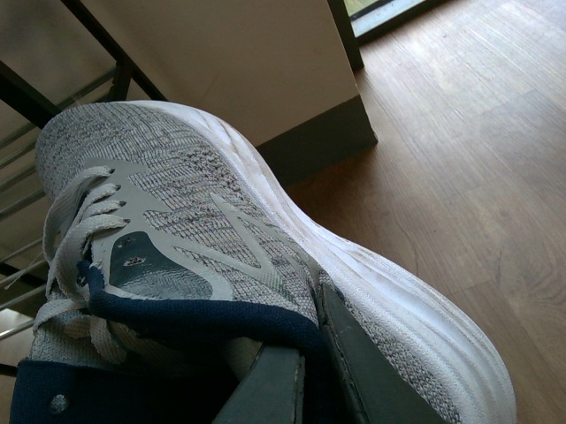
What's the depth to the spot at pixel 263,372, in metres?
That's 0.064 metres.
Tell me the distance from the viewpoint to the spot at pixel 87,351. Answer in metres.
Estimated at 0.112 metres.
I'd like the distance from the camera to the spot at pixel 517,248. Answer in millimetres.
It's roughly 509 millimetres from the lens.
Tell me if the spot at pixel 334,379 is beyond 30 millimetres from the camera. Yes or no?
Yes.
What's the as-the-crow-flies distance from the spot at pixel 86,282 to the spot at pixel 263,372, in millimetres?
70 millimetres
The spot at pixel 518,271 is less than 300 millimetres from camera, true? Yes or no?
No.
